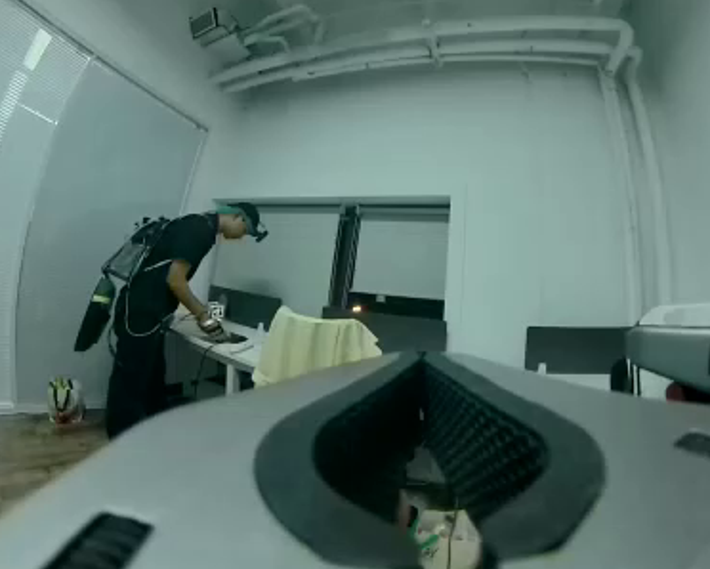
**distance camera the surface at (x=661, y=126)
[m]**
about 1.027 m

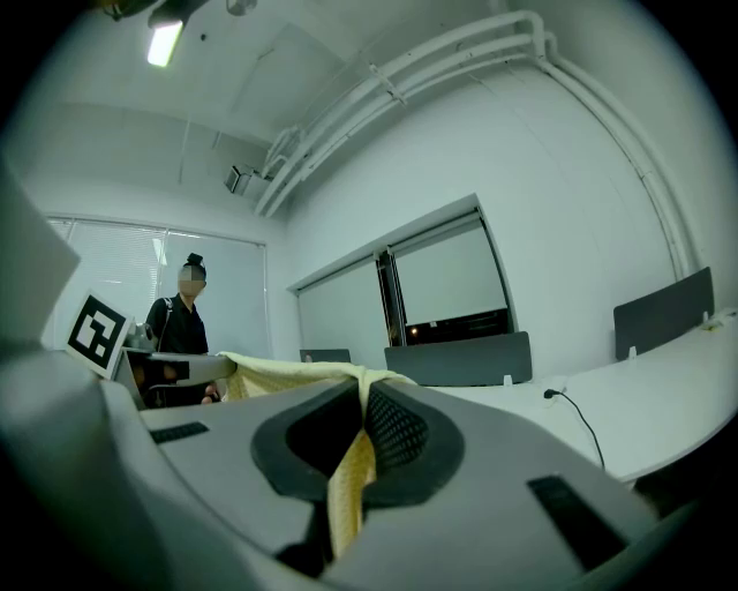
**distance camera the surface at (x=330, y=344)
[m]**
about 1.726 m

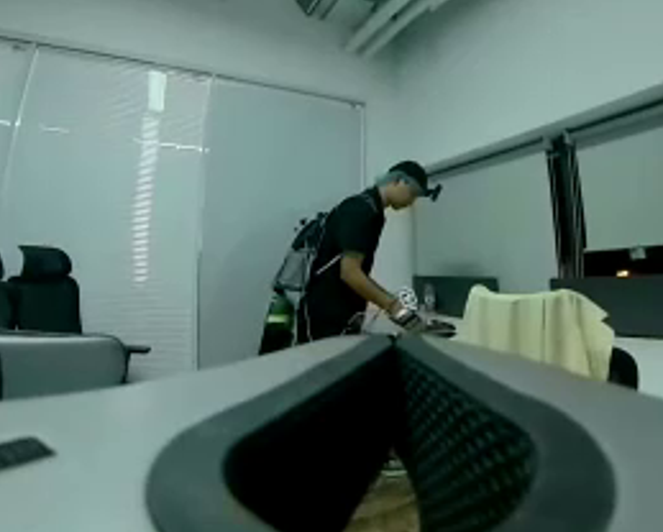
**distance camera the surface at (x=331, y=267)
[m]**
about 1.797 m

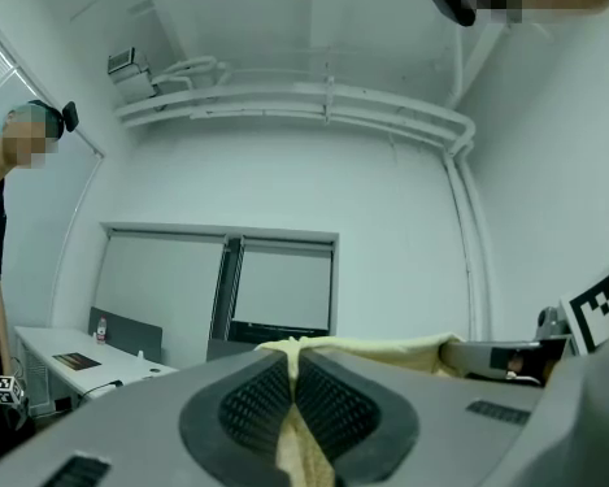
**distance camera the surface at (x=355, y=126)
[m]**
about 1.767 m

